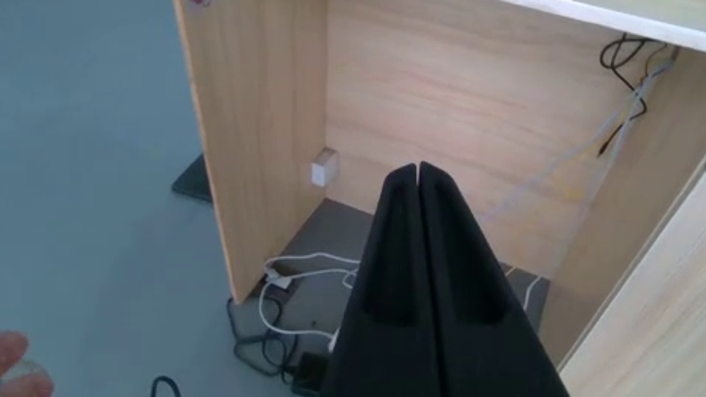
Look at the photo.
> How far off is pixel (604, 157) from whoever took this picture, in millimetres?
1087
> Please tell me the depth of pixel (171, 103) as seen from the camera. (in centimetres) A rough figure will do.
188
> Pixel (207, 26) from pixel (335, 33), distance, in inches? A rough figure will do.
16
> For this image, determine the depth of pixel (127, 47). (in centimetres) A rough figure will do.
213
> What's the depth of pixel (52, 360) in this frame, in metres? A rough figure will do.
1.21
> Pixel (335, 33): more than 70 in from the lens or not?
nope
